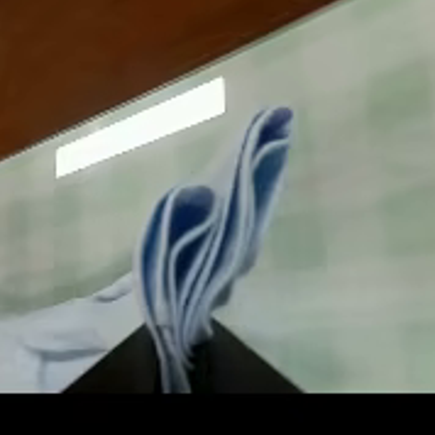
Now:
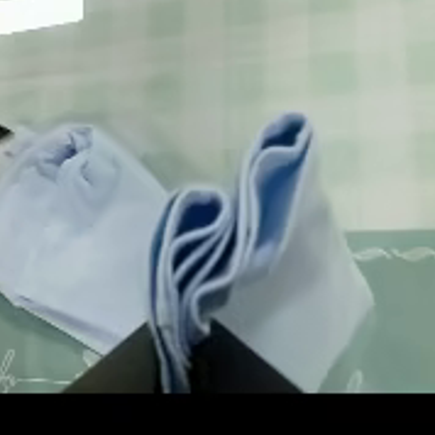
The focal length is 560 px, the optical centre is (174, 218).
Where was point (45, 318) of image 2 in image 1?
out of view
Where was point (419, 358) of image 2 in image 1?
out of view
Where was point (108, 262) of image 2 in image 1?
out of view
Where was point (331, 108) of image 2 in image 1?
out of view
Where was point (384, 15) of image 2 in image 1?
out of view
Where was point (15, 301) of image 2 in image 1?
out of view
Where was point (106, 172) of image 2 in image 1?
out of view
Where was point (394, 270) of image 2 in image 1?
out of view
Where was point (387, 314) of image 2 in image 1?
out of view
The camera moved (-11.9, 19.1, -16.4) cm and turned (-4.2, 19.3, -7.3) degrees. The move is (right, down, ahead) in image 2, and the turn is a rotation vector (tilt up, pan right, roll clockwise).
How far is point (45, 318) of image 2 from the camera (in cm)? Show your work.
In image 1: out of view, so can't triangulate
Estimated depth: about 54.2 cm
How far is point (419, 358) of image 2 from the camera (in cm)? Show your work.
In image 1: out of view, so can't triangulate
Estimated depth: about 40.9 cm
